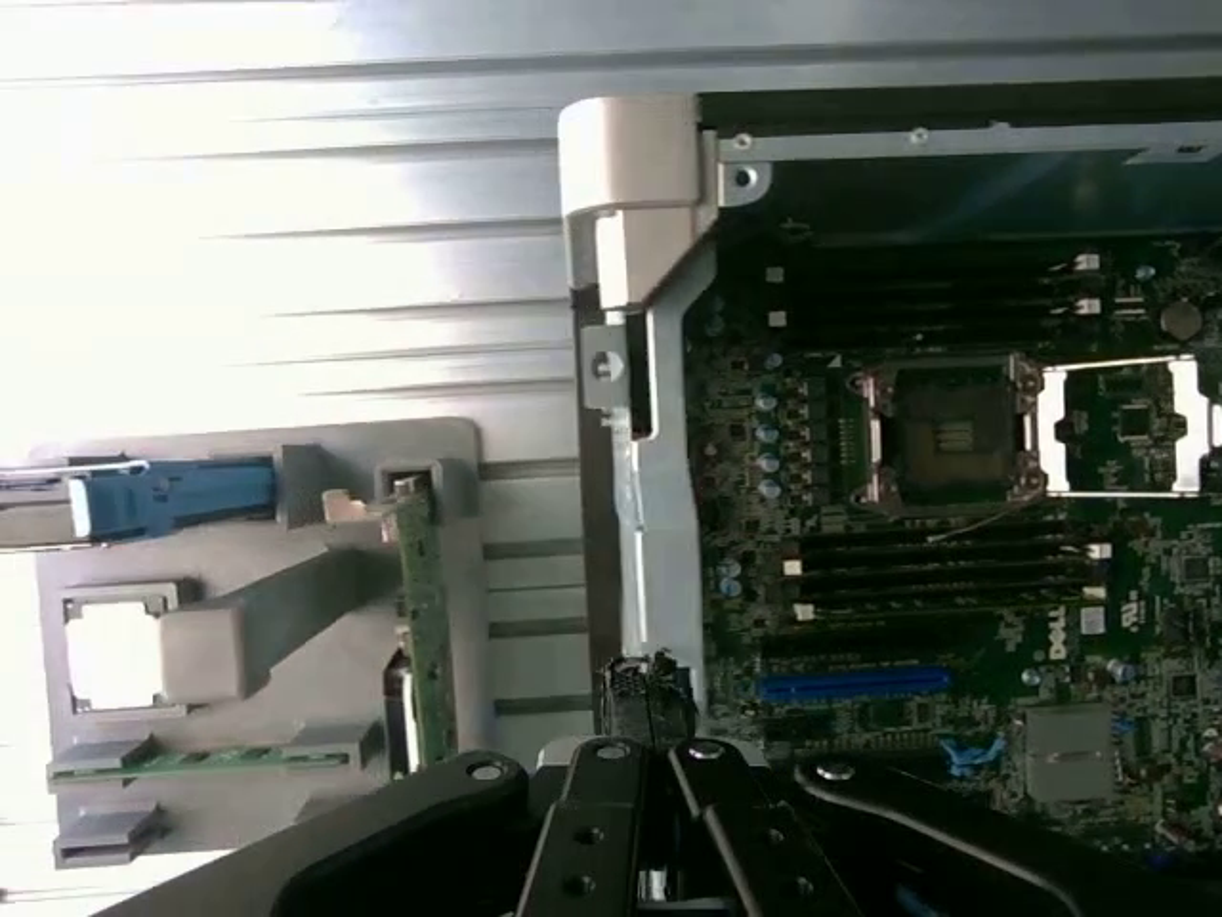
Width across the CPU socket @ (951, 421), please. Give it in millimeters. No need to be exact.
81 mm.

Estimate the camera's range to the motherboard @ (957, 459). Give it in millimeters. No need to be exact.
360 mm.

